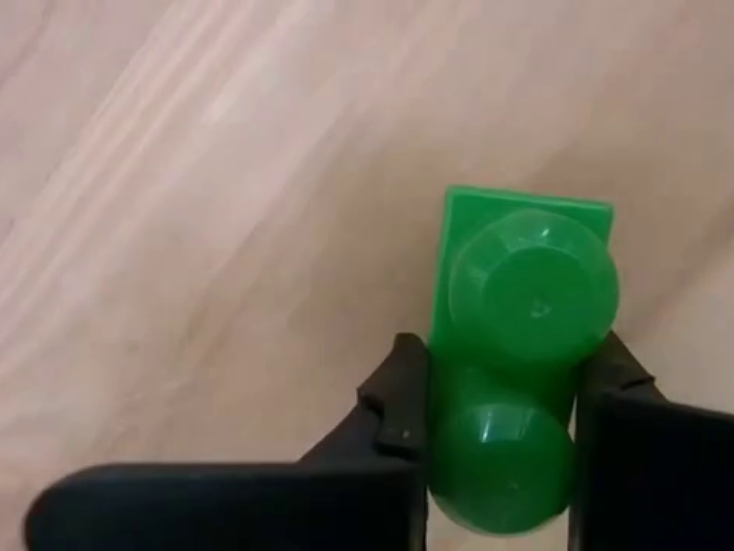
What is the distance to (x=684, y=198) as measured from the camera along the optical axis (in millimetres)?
124

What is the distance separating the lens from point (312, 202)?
0.12 meters

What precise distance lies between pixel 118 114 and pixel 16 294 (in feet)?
0.17

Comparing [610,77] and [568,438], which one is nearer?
[568,438]

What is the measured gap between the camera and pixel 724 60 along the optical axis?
11.8 cm

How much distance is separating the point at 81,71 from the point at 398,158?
0.08 m

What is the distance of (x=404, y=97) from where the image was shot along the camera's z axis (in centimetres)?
11.9

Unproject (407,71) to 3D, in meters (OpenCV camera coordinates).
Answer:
(0.010, -0.049, 0.118)

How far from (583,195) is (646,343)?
4.5cm

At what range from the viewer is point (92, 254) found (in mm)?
126

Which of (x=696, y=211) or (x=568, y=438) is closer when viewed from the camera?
(x=568, y=438)

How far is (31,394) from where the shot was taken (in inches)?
5.24

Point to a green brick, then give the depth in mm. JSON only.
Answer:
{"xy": [523, 360], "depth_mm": 86}

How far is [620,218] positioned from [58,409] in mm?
156

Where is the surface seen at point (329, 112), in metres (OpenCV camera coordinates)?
(-0.009, -0.039, 0.120)

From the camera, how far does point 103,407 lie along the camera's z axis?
13.4 cm

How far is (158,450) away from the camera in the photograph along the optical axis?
0.447ft

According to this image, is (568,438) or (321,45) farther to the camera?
(321,45)
